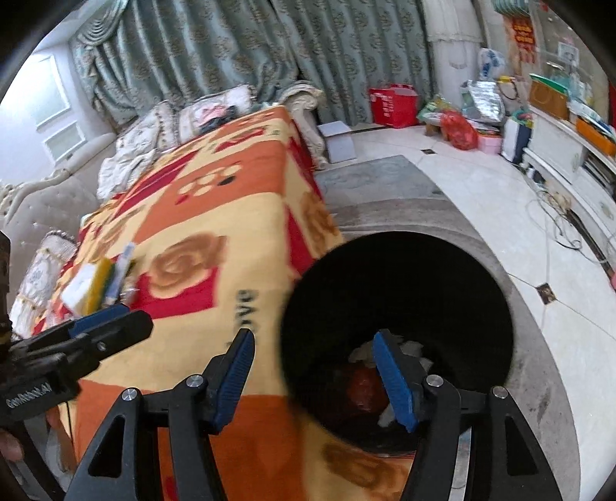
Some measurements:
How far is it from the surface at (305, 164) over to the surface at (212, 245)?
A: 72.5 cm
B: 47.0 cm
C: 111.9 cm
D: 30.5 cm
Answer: B
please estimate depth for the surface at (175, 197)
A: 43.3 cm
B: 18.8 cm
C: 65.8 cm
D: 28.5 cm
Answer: A
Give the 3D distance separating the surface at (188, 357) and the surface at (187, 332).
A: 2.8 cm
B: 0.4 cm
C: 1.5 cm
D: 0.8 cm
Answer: A
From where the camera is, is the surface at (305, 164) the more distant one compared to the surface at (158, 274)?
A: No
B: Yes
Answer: B
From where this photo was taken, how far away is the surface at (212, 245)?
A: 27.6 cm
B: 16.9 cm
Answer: A
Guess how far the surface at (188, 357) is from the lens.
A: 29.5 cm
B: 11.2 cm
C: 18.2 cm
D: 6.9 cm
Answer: C
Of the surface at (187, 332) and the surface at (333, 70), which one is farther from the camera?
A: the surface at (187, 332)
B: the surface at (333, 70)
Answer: B
